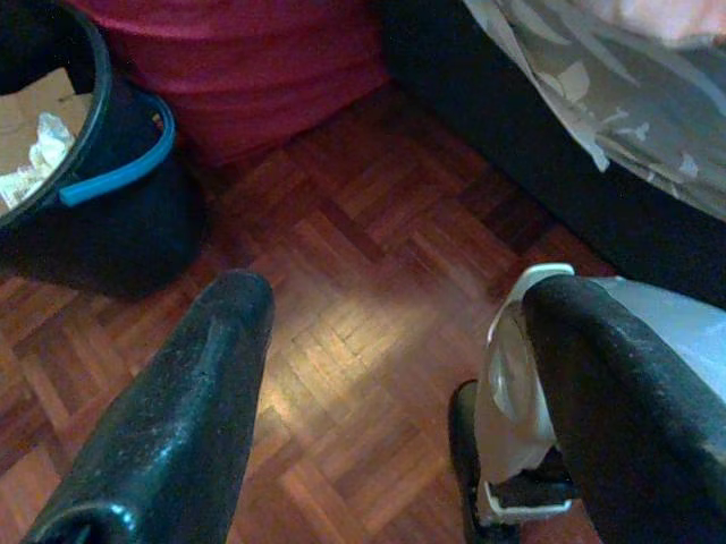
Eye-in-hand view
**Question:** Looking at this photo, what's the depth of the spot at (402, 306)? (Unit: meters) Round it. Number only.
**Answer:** 0.61

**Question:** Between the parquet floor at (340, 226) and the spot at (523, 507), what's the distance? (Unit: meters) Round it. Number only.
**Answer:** 0.43

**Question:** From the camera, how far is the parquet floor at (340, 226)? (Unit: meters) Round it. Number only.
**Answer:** 0.66

